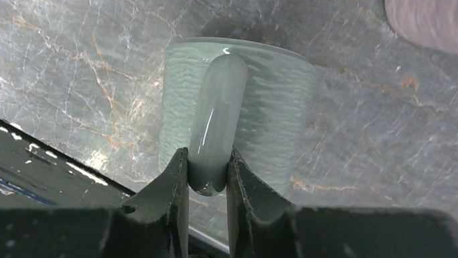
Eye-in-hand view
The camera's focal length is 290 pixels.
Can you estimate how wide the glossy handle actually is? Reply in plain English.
Around 1.8 cm, I'd say.
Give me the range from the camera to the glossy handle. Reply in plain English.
Around 11.8 cm.
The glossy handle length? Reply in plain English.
It measures roughly 6.1 cm.
